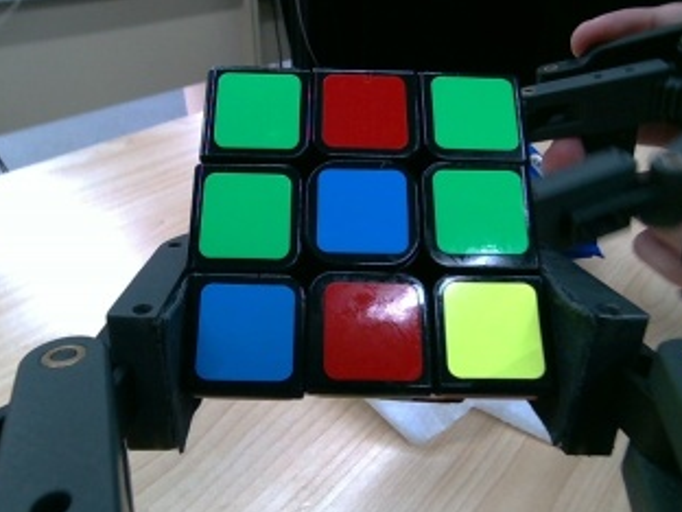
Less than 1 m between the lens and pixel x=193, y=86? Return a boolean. false
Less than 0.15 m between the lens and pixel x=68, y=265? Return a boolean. false
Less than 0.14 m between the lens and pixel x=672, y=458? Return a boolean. true
